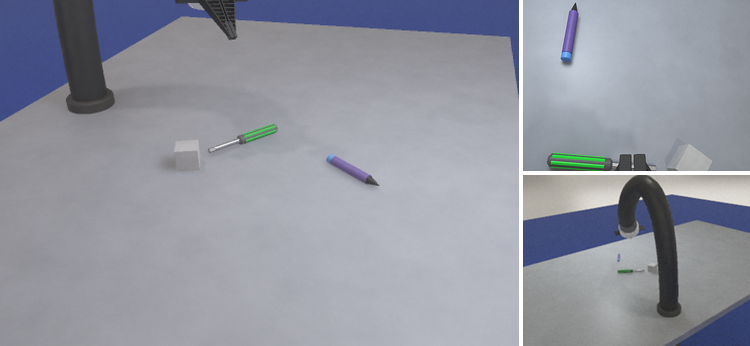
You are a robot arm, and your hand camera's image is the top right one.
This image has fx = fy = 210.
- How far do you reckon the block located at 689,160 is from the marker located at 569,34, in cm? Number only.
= 23.3
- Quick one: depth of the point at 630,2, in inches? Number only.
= 14.2
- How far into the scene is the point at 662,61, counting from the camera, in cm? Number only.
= 33.2
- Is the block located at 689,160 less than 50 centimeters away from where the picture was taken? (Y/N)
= Y.
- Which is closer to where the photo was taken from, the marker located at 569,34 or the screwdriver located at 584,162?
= screwdriver
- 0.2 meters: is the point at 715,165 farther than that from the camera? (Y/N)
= Y.
